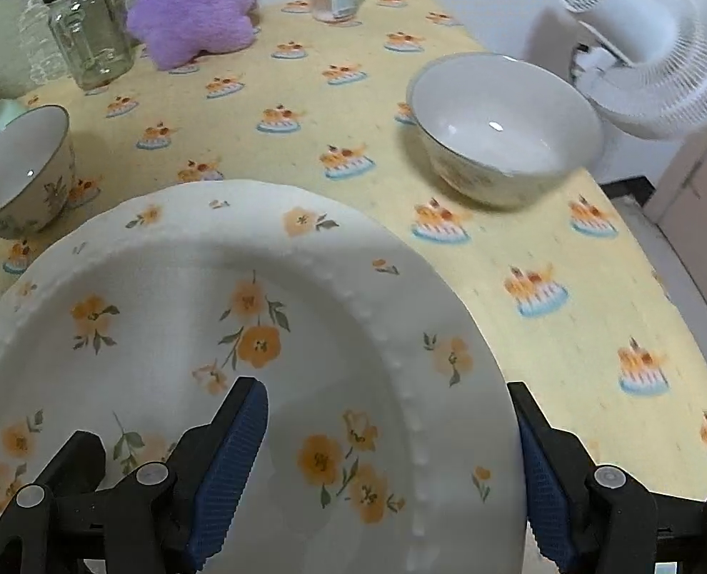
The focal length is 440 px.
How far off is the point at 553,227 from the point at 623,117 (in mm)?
374

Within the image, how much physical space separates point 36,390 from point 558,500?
0.172 metres

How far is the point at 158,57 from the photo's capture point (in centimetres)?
38.9

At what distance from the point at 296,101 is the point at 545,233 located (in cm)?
23.4

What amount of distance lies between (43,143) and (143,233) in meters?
0.267

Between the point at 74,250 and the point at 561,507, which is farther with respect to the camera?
the point at 74,250

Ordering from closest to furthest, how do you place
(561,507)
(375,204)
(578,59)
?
(561,507) → (375,204) → (578,59)

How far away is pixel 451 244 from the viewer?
278mm

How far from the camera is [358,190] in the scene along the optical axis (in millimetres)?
302

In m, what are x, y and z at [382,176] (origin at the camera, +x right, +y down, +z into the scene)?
(0.020, -0.079, 0.308)

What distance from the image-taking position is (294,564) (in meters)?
0.116

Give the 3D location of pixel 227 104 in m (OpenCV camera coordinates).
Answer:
(-0.116, -0.163, 0.363)

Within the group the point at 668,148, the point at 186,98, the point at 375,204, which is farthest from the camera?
the point at 668,148

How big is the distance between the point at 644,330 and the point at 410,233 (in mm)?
169

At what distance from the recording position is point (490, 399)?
9.7cm

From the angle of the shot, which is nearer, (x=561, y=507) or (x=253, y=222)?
(x=561, y=507)

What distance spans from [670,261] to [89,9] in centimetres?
144.2

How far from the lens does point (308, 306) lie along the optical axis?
13.0 cm

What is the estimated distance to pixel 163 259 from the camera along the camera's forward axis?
0.471 ft

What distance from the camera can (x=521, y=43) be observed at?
616 millimetres

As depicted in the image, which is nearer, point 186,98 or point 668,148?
point 186,98

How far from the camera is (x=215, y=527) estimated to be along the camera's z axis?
0.075 m

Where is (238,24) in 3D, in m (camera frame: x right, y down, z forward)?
(-0.123, -0.268, 0.385)
